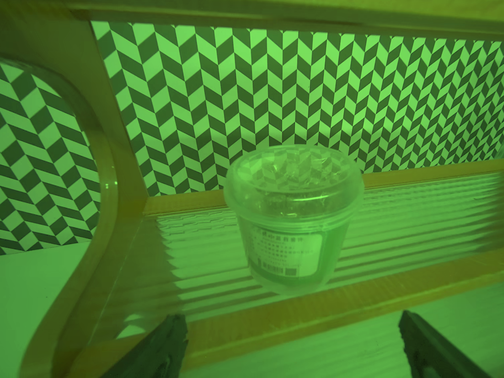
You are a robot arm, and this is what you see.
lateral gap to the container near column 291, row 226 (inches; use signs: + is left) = -0.2
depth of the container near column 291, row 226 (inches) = 4.0
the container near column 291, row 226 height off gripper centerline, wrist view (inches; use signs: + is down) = -1.1
